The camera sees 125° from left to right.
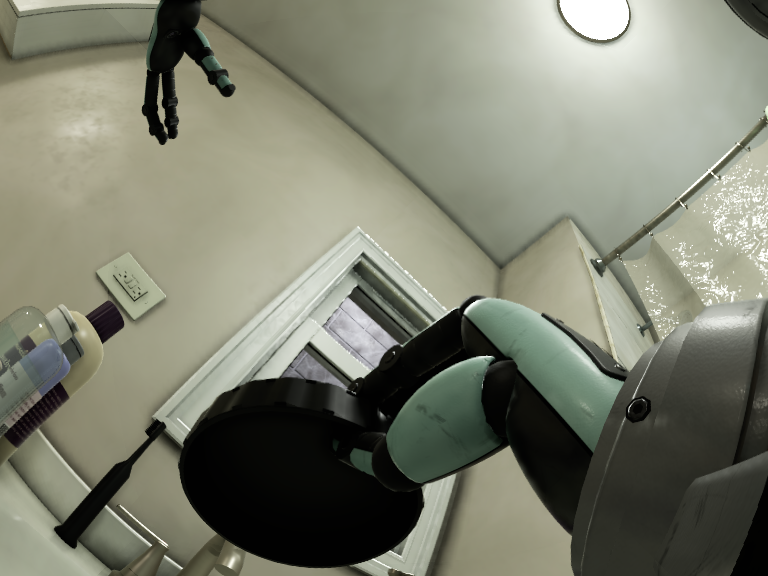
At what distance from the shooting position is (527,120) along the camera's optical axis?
4.057 feet

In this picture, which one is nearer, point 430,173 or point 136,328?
point 136,328

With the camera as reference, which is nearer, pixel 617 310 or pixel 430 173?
pixel 617 310

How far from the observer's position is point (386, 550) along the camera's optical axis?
13.7cm

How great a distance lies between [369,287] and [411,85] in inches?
36.76

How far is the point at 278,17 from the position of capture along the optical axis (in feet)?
4.318

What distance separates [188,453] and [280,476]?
0.149 ft

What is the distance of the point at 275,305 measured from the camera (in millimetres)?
684

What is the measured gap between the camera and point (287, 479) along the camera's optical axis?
0.146m

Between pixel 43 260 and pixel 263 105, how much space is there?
100.1 centimetres

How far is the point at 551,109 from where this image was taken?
1176 mm

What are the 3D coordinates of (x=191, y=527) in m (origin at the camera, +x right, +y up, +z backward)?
(-0.276, -0.344, -0.368)

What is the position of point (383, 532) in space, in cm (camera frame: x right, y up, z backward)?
(0.0, -12.4, -14.8)

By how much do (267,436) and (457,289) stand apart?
1.133m

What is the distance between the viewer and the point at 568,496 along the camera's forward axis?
48 millimetres

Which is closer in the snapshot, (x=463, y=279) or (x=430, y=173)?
(x=463, y=279)

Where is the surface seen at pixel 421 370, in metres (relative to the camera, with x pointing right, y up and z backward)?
(0.014, -0.031, -0.130)

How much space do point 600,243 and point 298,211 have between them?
1282 millimetres

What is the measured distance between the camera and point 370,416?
0.125m

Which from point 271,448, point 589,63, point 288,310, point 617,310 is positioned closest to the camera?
point 271,448

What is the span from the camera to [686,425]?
0.089 ft

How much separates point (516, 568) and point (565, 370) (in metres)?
0.587

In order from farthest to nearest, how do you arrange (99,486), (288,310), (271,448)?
1. (288,310)
2. (99,486)
3. (271,448)
